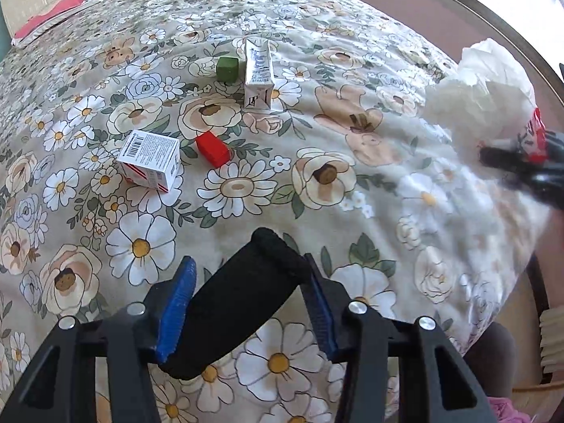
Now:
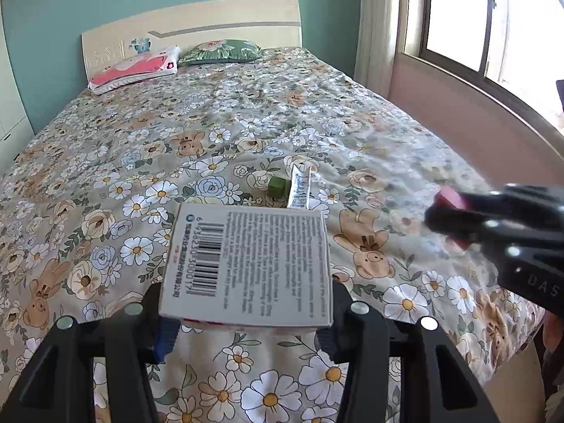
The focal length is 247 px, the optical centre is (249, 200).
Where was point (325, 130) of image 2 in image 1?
[277, 15]
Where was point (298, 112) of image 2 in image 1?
[244, 3]
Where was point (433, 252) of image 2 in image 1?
[436, 136]
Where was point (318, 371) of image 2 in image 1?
hidden
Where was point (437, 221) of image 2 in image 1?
moved
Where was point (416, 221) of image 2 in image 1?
[409, 101]
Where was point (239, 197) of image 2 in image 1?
[181, 89]
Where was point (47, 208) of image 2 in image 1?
out of view
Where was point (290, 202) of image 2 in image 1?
[248, 79]
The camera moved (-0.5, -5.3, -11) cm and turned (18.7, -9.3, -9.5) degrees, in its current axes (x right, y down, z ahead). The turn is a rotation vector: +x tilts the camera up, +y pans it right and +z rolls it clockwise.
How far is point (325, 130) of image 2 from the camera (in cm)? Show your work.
Same point in image 1: (277, 15)
Lens distortion: too large to triangulate
Depth ≈ 70.0 cm
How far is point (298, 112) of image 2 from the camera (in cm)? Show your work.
Same point in image 1: (244, 3)
Lens distortion: too large to triangulate
Depth ≈ 80.3 cm
